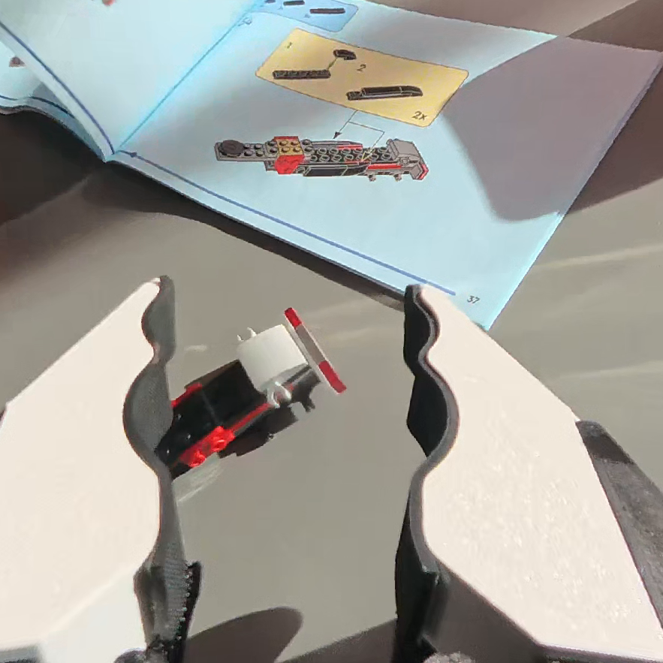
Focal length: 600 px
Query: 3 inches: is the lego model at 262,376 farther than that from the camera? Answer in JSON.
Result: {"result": true}
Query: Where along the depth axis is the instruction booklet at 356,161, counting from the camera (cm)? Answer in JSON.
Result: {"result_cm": 24}
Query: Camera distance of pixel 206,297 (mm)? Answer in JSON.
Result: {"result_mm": 223}
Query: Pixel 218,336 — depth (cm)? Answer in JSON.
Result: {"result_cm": 21}
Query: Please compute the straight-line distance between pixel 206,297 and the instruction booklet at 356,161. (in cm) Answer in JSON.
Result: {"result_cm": 8}
